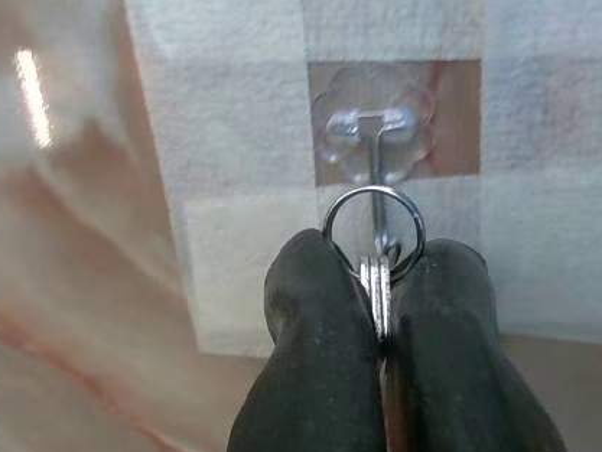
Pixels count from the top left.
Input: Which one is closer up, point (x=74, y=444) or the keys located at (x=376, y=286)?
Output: The keys located at (x=376, y=286).
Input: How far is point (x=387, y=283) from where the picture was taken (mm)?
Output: 113 millimeters.
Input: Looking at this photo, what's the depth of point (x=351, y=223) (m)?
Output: 0.118 meters.
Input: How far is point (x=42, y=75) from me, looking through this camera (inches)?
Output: 4.8 inches.
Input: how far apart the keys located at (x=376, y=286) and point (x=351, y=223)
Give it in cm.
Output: 1.4 centimeters.
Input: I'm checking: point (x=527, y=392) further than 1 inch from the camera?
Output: Yes.
